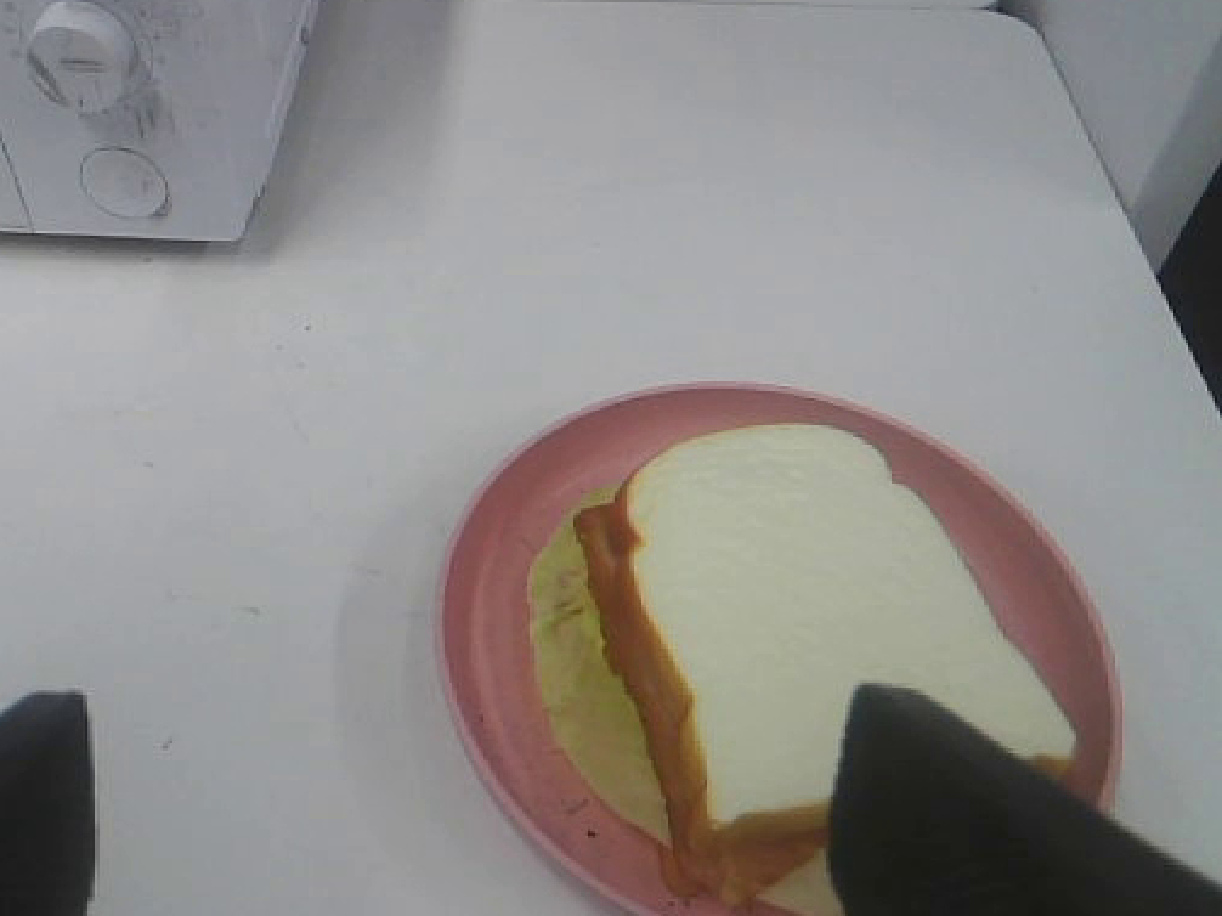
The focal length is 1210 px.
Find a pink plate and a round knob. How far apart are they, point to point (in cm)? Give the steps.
Pink plate: pixel (601, 445), depth ≈ 44.7 cm
Round knob: pixel (83, 57), depth ≈ 45.1 cm
Difference across the image ≈ 23.9 cm
Depth difference = 45.1 - 44.7 = 0.4 cm
Straight-line distance = sqrt(difference across the image^2 + depth difference^2) = sqrt(23.9^2 + 0.4^2) = 23.9 cm
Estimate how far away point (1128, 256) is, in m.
0.555
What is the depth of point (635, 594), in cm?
36.6
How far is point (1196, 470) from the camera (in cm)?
47.0
